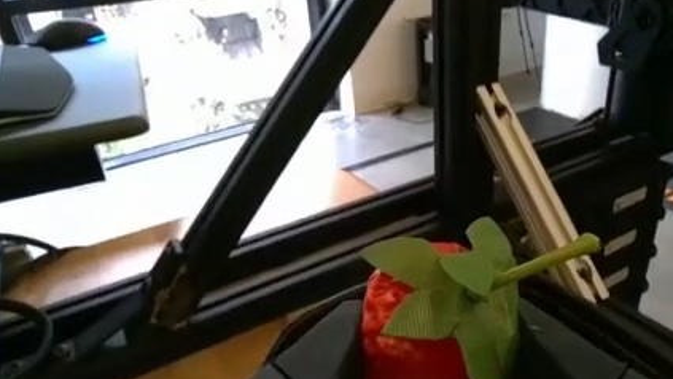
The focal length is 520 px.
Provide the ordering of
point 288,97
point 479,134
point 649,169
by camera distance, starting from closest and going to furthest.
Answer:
point 288,97 < point 479,134 < point 649,169

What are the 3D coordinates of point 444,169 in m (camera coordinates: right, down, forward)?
(0.078, -0.014, 0.366)

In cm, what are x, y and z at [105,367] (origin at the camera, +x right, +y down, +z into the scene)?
(-12.3, 9.5, 28.0)

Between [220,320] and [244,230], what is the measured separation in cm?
5.8

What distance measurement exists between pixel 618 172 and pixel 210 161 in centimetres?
266.3

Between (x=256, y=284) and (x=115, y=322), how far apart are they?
82mm

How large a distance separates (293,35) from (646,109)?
3036mm

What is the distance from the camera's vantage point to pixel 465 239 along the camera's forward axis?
1.231 ft

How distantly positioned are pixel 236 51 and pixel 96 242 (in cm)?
291.4

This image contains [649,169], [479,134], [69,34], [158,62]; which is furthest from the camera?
[158,62]

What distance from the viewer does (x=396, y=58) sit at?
10.744 feet

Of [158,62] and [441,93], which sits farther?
[158,62]

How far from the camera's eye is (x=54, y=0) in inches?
109.71

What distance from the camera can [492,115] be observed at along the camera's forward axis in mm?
332

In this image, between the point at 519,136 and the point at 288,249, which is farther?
the point at 288,249

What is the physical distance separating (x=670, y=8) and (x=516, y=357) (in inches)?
17.83

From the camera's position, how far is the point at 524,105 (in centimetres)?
322.3

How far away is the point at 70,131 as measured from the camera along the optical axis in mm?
497

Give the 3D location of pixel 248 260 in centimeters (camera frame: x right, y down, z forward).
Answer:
(-5.8, 4.8, 35.3)

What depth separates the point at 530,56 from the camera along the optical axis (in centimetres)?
343.2

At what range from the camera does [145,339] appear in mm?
287

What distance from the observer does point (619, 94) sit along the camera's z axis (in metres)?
0.48

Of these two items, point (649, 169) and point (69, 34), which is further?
point (69, 34)
